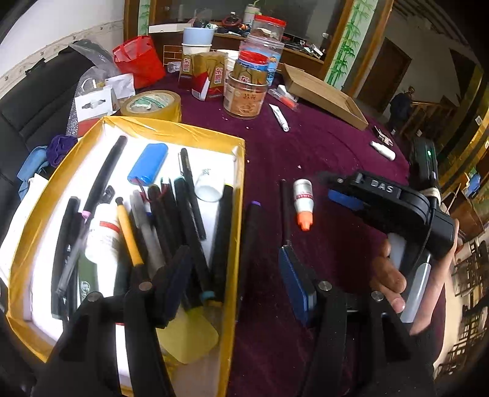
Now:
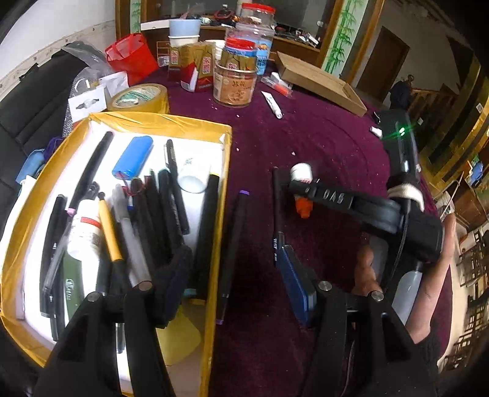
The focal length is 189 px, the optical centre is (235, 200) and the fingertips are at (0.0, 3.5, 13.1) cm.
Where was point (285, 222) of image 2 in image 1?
[292, 231]
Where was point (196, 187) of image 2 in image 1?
[211, 197]
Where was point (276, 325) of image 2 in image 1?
[284, 327]
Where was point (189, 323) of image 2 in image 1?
[207, 324]
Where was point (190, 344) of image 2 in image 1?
[208, 344]
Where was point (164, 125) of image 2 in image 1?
[178, 134]
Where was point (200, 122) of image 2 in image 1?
[214, 133]
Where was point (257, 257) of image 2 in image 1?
[268, 263]
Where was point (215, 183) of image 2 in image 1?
[229, 194]
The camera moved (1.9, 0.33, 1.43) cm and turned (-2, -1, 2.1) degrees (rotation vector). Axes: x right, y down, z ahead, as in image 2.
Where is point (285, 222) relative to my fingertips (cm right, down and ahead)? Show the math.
Same point in image 1: (292, 231)
Lens distortion: too large to triangulate
Depth ≈ 21.6 cm
Right of the camera ≈ 5.9 cm
Down from the camera ≈ 2.5 cm
From the fingertips = (right, down, depth) - fingertips = (5.9, 2.5, 21.6) - (0.0, 3.5, 13.1) = (5.9, -1.0, 8.5) cm
Between the fingers? no
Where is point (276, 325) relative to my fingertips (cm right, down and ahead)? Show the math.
Same point in image 1: (284, 327)
Lens distortion: too large to triangulate
Depth ≈ 15.0 cm
Right of the camera ≈ 3.9 cm
Down from the camera ≈ 12.1 cm
From the fingertips = (right, down, depth) - fingertips = (3.9, 12.1, 15.0) - (0.0, 3.5, 13.1) = (3.9, 8.6, 1.9) cm
Between the fingers? no
